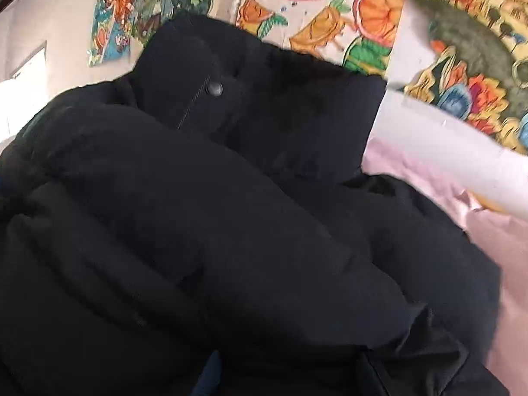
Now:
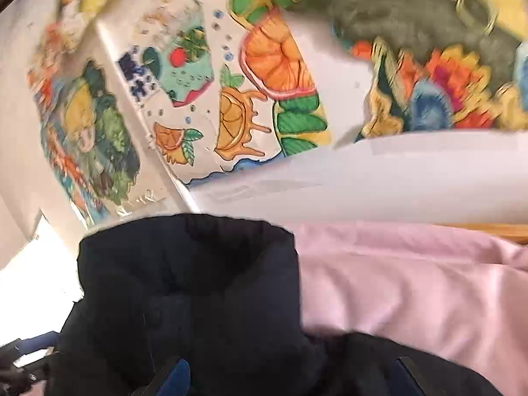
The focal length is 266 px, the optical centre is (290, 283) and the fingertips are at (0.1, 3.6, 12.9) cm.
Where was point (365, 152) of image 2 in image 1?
[397, 100]
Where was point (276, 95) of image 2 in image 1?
[363, 33]
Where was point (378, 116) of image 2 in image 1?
[421, 85]
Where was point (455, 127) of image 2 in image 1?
[466, 121]
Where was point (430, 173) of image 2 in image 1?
[435, 137]
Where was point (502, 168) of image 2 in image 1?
[484, 160]
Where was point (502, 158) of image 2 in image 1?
[485, 156]
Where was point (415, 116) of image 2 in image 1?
[444, 100]
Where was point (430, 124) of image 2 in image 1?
[451, 110]
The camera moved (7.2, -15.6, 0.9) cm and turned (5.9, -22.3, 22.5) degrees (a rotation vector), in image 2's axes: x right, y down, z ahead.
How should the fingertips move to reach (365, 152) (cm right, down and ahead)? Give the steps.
In image 1: (397, 100)
Lens distortion: too large to triangulate
Estimated depth ≈ 24.6 cm
Right of the camera ≈ 7.9 cm
Down from the camera ≈ -13.7 cm
Offset = (right, down, depth) − fingertips = (7.9, -13.7, 24.6) − (0.1, 3.6, 12.9) = (7.8, -17.3, 11.7) cm
Between the fingers? no
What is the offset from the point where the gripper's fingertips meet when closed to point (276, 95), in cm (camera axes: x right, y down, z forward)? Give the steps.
In image 1: (363, 33)
Lens distortion: too large to triangulate
Estimated depth ≈ 23.3 cm
Right of the camera ≈ -1.5 cm
Down from the camera ≈ -20.1 cm
Offset = (right, down, depth) − fingertips = (-1.5, -20.1, 23.3) − (0.1, 3.6, 12.9) = (-1.6, -23.7, 10.4) cm
Between the fingers? no
